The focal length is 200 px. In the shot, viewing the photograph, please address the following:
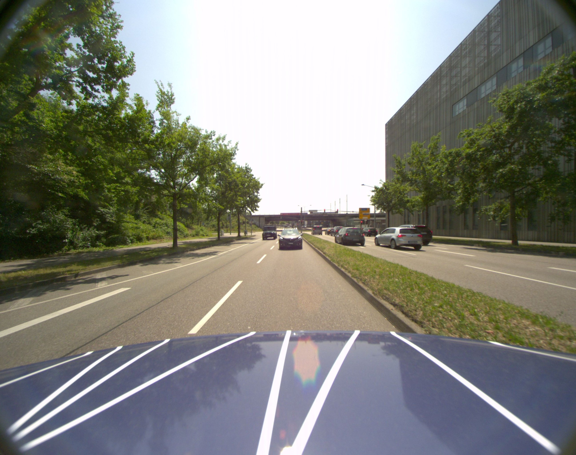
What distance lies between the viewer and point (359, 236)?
48.6 ft

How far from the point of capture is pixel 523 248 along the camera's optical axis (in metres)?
14.6

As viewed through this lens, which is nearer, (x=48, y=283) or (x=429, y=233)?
(x=48, y=283)

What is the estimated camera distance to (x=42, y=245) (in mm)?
12084

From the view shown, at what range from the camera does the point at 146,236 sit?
2003 centimetres

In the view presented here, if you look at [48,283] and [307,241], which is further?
[307,241]

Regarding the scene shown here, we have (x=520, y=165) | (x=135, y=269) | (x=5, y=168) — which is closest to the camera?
(x=135, y=269)

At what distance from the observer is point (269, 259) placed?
10.9m

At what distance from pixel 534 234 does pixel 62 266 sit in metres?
36.2

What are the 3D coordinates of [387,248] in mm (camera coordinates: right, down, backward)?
(7287, 1378, -14955)

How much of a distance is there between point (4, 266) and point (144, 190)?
22.0 ft

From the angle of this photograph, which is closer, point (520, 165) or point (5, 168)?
point (5, 168)

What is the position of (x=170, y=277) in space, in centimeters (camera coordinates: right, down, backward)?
(-432, 173, -734)

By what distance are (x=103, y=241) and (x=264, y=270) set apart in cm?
1562

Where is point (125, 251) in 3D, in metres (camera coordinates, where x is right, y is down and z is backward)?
(-11.83, 1.60, -14.65)

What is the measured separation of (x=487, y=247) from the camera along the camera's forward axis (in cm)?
1608

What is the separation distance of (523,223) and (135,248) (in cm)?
3696

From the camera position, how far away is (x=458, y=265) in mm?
8313

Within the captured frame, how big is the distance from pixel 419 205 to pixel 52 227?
3980cm

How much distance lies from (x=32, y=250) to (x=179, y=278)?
38.2 feet

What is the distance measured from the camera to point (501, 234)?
75.3ft

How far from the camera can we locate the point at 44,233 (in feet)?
38.2

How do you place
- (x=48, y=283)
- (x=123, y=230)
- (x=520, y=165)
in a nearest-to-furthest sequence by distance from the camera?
(x=48, y=283) → (x=520, y=165) → (x=123, y=230)
